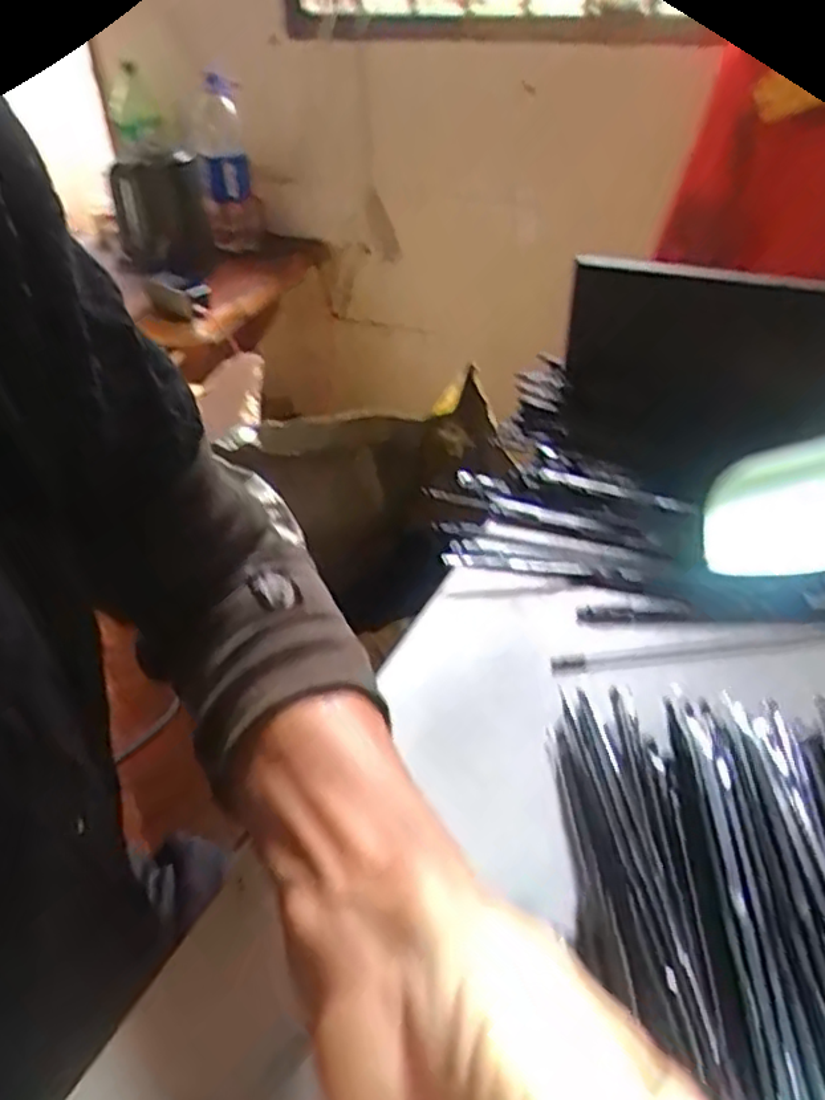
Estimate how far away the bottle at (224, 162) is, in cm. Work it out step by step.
Opposite edges: (205, 73), (244, 252)
Actual size ≈ 34.1 cm
Size in pixels = √((244 − 205)² + (252 − 73)²) = 183 px
Focal length ≈ 780 px
Distance = focal length × actual size / size in pixels = 780 × 34.1 / 183 = 145.3 cm
